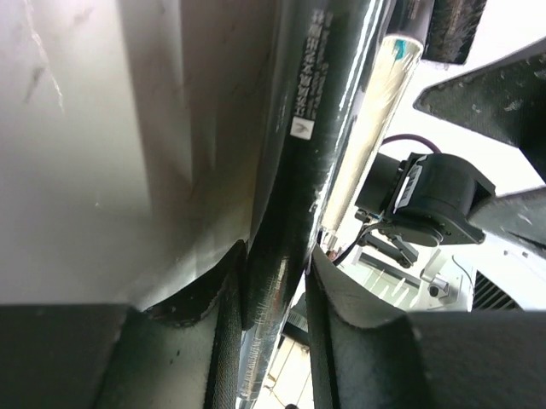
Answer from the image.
How far from the camera would you say the spot at pixel <335, 76> is in millimetres? -> 73 mm.
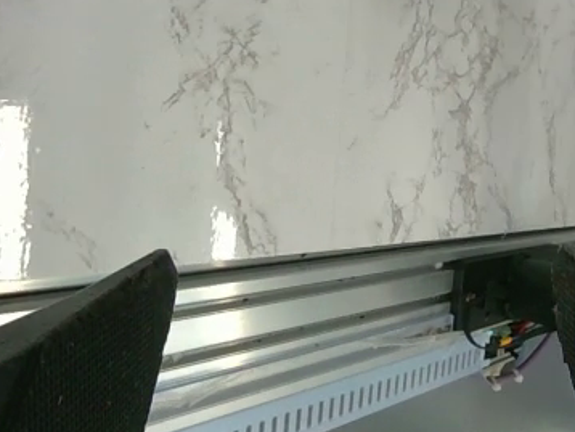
How far from the camera would you say the spot at pixel <535, 299> is in millimetres? -> 578 mm.
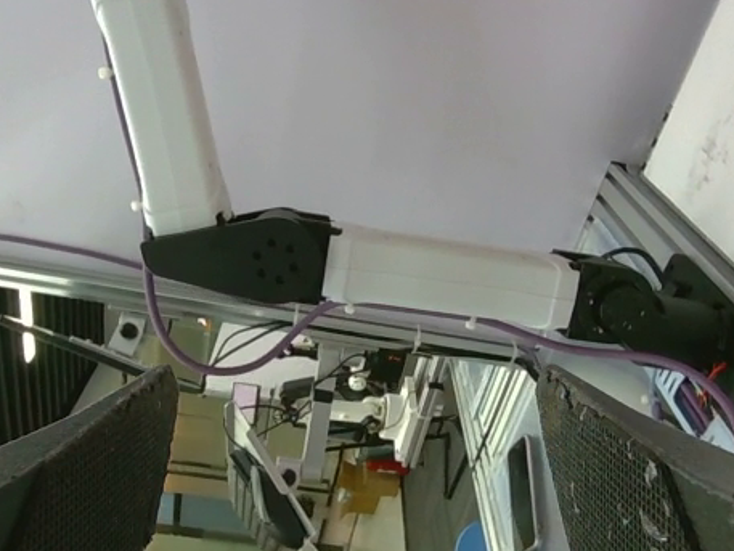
How far from the camera would you say the spot at pixel <53, 384> is in millimetres? -> 4203 mm.
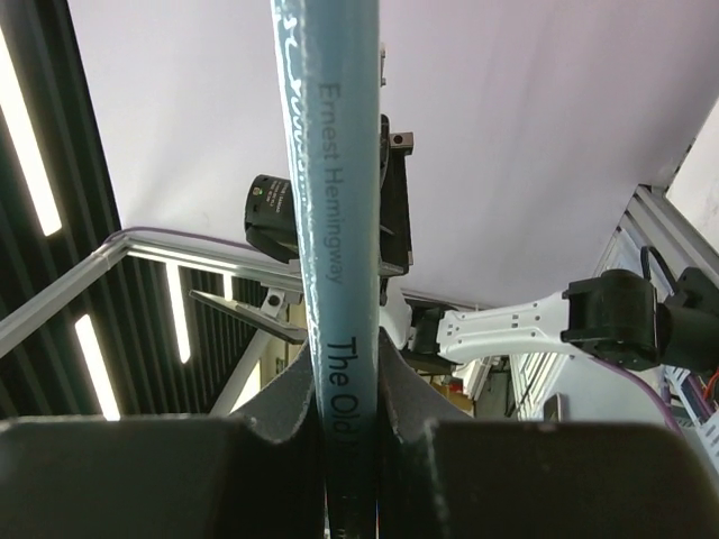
How far from the camera would you say the spot at pixel <46, 139> is in millimetres? -> 2014 mm.
